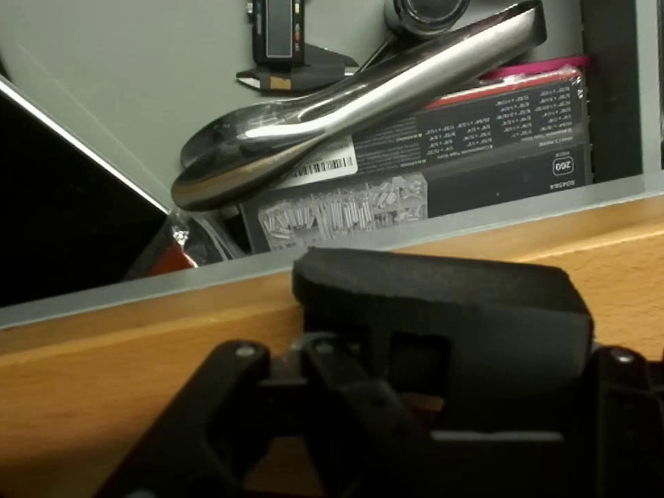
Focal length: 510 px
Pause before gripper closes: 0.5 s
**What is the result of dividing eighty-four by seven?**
Eighty-four divided by seven is twelve.

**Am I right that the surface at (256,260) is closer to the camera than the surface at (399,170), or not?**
yep

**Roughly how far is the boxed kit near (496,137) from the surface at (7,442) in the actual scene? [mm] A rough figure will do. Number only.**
289

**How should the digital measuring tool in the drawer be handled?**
It should be lifted gently by its body, without pressing on its display or knocking its pointed jaws.

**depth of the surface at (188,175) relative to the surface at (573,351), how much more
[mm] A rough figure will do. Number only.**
169

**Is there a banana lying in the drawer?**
No, there is no banana visible in the drawer.

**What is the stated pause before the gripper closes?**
0.5 s

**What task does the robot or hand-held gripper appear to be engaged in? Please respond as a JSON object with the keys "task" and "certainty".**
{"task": "working at an open drawer, possibly to open or close it or to reach an item inside", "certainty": "low"}

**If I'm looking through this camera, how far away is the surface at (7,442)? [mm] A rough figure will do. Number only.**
217

